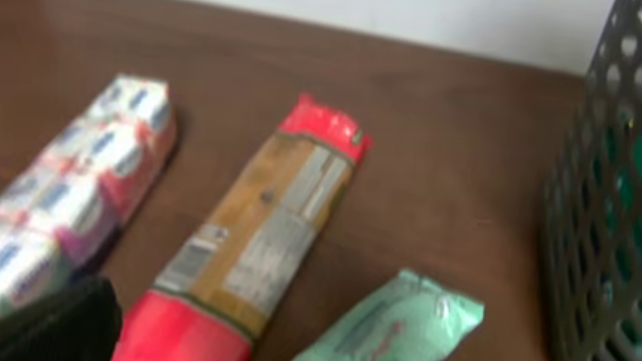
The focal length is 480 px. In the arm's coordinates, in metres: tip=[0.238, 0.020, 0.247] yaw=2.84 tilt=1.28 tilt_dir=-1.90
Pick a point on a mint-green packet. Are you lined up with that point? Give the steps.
Mint-green packet: pixel (400, 332)
Where the gripper would land if it went straight down: below the picture
Offset right in the picture ≈ 0.058 m
Offset up in the picture ≈ 0.096 m
Picture right, in the arm's axes = (cos(yaw), sin(yaw)) = (cos(2.84), sin(2.84)) = (-0.955, 0.297)
Picture up, in the arm's axes = (-sin(yaw), cos(yaw)) = (-0.297, -0.955)
Move = offset right × picture right + offset up × picture up = 0.058 × (-0.955, 0.297) + 0.096 × (-0.297, -0.955) = (-0.084, -0.074) m
Goal = tip + move = (0.238, 0.020) + (-0.084, -0.074) = (0.154, -0.054) m
Distance to move = √((-0.084)² + (-0.074)²) = 0.112 m
Lined up (within 0.02 m)? 0.112 ≥ 0.02, so no
